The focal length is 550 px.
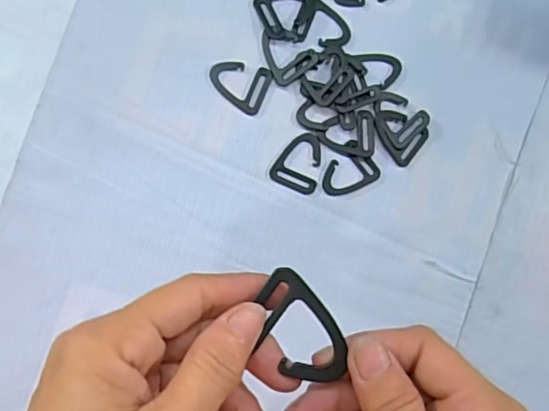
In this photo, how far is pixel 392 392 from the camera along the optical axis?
19.3 centimetres

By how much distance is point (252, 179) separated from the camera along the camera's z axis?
1.354 ft

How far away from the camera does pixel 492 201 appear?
1.426 ft

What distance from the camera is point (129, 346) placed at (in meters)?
0.180

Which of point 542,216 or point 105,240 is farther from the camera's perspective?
point 542,216

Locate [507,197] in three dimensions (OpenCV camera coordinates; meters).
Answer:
(0.185, -0.006, 0.435)

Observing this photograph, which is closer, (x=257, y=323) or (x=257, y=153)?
(x=257, y=323)

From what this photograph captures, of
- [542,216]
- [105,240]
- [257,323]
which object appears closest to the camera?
[257,323]

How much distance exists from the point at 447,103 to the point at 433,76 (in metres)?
0.023

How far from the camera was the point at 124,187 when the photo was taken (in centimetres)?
40.1

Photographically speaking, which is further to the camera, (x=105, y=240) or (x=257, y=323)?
(x=105, y=240)

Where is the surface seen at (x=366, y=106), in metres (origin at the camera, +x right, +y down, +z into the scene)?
(0.070, -0.076, 0.424)

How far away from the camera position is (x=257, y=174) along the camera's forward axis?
41.4cm

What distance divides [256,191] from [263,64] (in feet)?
0.315

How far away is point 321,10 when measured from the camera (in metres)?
0.425

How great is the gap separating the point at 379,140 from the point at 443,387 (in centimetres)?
25.5

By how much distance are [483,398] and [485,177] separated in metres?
0.275

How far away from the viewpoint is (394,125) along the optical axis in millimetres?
427

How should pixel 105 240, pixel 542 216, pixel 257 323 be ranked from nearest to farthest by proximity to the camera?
pixel 257 323
pixel 105 240
pixel 542 216

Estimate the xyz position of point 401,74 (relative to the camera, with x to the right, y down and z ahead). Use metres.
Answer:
(0.099, -0.102, 0.433)

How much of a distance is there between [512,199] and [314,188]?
0.524 ft

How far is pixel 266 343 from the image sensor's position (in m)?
0.214

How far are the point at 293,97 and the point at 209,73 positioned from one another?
0.066 metres
